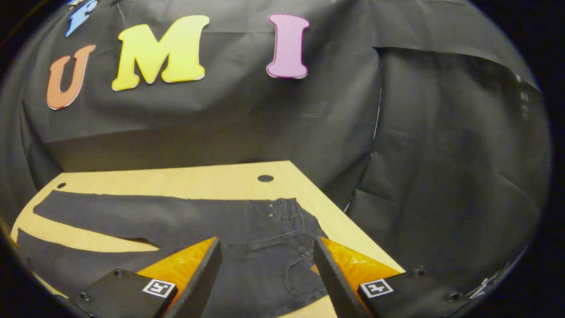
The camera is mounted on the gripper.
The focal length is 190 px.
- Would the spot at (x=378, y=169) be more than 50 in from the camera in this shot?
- No.
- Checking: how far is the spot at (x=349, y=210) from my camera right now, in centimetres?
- 83.9 cm.
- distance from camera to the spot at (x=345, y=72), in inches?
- 24.3 in.
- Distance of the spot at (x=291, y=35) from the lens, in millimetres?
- 502 mm.
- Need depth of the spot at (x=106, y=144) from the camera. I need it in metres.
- 0.418 m.
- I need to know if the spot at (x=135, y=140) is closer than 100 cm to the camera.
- Yes.
